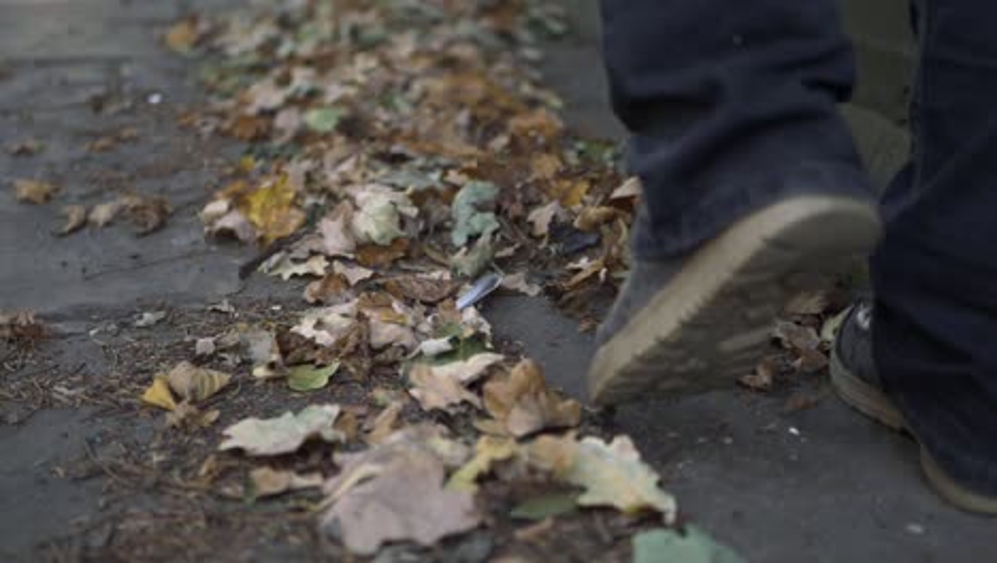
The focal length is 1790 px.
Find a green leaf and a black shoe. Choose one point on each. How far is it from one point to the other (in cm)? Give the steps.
Green leaf: pixel (546, 506), depth ≈ 137.9 cm
Black shoe: pixel (725, 297), depth ≈ 132.3 cm
Difference in the image plane ≈ 20.8 cm
Depth difference = 137.9 - 132.3 = 5.6 cm
Distance = sqrt(difference in the image plane^2 + depth difference^2) = sqrt(20.8^2 + 5.6^2) = 21.5 cm
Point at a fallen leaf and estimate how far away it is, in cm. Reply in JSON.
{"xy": [397, 495], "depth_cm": 135.6}
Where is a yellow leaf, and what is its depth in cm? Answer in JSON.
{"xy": [482, 461], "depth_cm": 139.8}
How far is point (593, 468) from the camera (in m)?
1.40
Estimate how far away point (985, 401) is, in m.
1.43
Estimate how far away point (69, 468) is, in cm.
147.7
